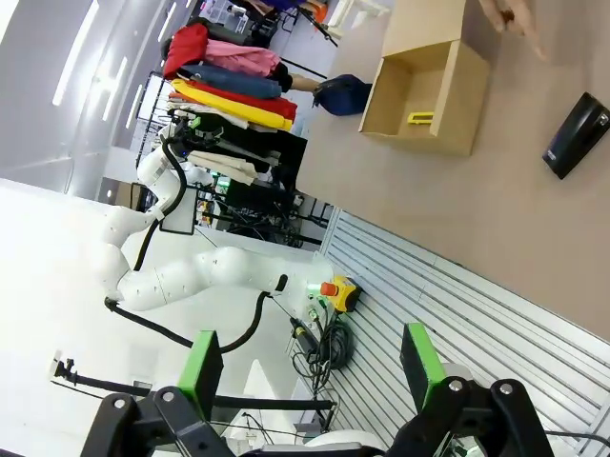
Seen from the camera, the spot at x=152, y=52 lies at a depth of 579.3 centimeters.
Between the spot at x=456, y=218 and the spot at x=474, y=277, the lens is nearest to the spot at x=456, y=218.
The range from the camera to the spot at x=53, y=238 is 162.7 centimeters.
